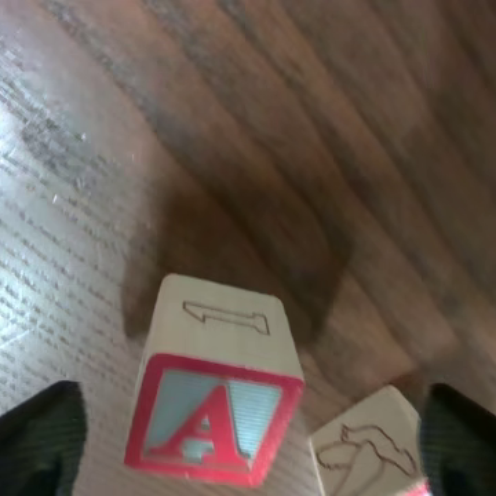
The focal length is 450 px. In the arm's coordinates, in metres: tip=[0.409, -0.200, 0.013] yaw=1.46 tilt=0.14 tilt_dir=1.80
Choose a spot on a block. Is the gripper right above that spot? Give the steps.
Block: at (219, 390)
Where the gripper would land: (244, 406)
Gap right in the picture ≈ -0.005 m
Gap up in the picture ≈ 0.011 m
Picture right, in the arm's axes = (cos(yaw), sin(yaw)) = (cos(1.46), sin(1.46)) = (0.111, 0.994)
Picture up, in the arm's axes = (-sin(yaw), cos(yaw)) = (-0.994, 0.111)
Move = gap right × picture right + gap up × picture up = -0.005 × (0.111, 0.994) + 0.011 × (-0.994, 0.111) = (-0.011, -0.004) m
Goal = tip + move = (0.409, -0.200) + (-0.011, -0.004) = (0.398, -0.204) m
Length of the move = √((-0.011)² + (-0.004)²) = 0.012 m
Lined up (within 0.02 m)? 0.012 < 0.02, so yes
